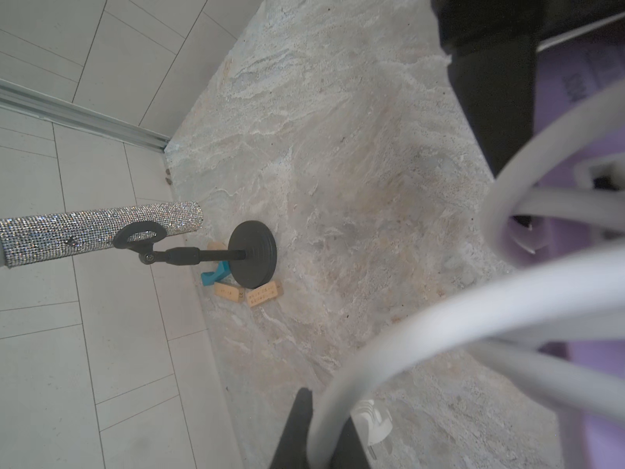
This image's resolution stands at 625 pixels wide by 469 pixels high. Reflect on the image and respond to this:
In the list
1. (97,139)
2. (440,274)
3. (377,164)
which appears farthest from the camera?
(97,139)

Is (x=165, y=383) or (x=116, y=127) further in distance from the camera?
(x=116, y=127)

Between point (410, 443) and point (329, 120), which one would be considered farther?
point (329, 120)

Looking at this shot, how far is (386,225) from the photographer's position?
339mm

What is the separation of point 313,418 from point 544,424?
313 millimetres

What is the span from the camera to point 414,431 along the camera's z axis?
12.04 inches

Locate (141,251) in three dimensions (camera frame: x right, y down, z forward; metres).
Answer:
(-0.204, 0.020, 0.322)

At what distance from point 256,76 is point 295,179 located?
0.686ft

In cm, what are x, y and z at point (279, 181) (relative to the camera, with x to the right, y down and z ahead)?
(-5.6, -8.2, 44.9)

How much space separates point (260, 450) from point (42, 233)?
1.443 ft

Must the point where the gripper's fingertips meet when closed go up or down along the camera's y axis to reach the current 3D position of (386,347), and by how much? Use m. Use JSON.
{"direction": "up", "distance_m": 0.031}

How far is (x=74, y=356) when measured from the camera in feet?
1.322

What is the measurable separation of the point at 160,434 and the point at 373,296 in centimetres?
41.6

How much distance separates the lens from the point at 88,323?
43.3 centimetres

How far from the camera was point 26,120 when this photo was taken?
0.499 m

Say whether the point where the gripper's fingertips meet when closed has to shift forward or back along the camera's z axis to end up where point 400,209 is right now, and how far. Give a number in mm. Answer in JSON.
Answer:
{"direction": "forward", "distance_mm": 237}

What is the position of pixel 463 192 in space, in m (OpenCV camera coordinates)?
(0.170, -0.043, 0.291)

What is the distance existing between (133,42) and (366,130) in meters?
0.471

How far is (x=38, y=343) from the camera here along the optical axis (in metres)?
0.383

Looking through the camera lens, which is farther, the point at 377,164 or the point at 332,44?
the point at 332,44

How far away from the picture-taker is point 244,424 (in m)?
0.476

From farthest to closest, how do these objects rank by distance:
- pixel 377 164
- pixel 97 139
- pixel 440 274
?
pixel 97 139 > pixel 377 164 > pixel 440 274

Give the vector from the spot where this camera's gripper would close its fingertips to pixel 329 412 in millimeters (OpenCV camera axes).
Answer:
(1, -14, -31)

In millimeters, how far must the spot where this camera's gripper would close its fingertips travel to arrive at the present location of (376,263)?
266

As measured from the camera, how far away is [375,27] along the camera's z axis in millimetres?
361

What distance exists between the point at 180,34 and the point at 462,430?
739 mm

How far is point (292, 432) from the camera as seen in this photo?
68mm
